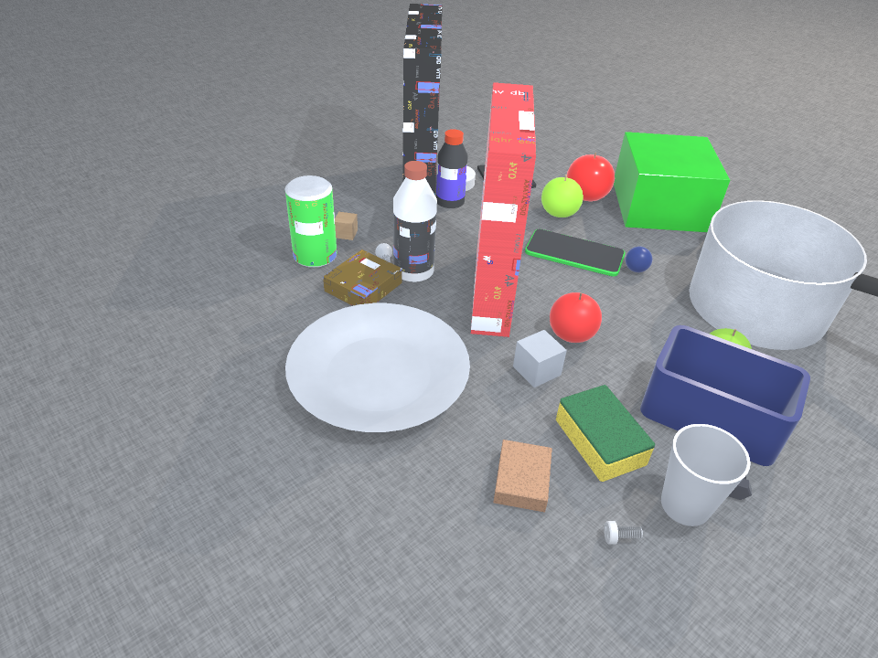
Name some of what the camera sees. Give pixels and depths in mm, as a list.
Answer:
- bin (733, 377): 838 mm
- plate (377, 367): 865 mm

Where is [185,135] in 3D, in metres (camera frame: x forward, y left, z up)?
(1.322, 0.492, 0.375)

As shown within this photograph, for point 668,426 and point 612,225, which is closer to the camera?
point 668,426

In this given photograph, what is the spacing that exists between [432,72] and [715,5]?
1.567 metres

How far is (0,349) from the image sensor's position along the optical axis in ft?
2.845

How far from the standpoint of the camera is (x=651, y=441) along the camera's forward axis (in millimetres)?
749

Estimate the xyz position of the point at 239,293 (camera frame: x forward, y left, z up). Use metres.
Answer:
(0.970, 0.284, 0.050)

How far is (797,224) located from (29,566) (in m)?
1.052

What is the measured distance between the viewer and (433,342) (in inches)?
35.17

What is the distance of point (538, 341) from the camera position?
2.804 feet

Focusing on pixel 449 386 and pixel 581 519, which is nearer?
pixel 581 519

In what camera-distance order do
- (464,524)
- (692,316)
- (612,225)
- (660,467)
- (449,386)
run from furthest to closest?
(612,225), (692,316), (449,386), (660,467), (464,524)

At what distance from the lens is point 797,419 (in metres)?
0.729

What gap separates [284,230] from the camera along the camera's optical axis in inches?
43.02

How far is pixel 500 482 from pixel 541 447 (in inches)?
2.70

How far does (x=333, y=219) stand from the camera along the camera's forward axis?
994mm

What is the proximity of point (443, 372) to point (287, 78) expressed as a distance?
3.278 feet

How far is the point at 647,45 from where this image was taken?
1.814 metres
